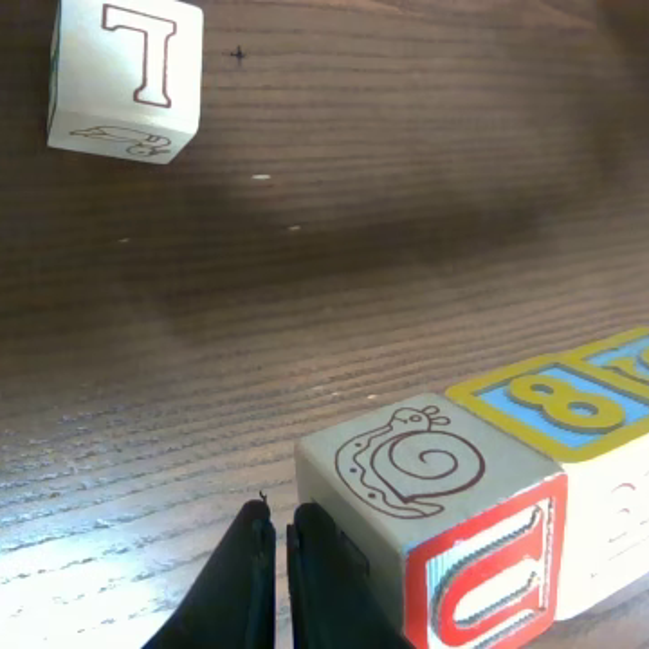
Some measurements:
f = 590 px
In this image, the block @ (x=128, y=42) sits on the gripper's left.
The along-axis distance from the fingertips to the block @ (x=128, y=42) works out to 6.8 centimeters.
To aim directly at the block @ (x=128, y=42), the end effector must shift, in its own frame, up.
